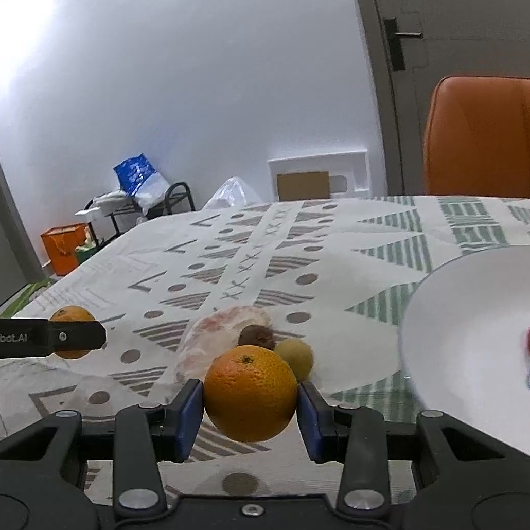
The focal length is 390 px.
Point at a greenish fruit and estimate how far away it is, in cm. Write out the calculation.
Pixel: (299, 350)
Endpoints: (284, 339), (310, 371)
Size in pixels = √((310 − 284)² + (371 − 339)²) = 41 px
True size ≈ 2.5 cm
Distance = focal length × true size ÷ size in pixels = 390 × 2.5 ÷ 41 = 23.8 cm
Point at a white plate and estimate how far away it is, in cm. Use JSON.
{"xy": [468, 364], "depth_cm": 19.8}
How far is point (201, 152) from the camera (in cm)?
183.5
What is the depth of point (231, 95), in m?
1.62
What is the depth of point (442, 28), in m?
1.12
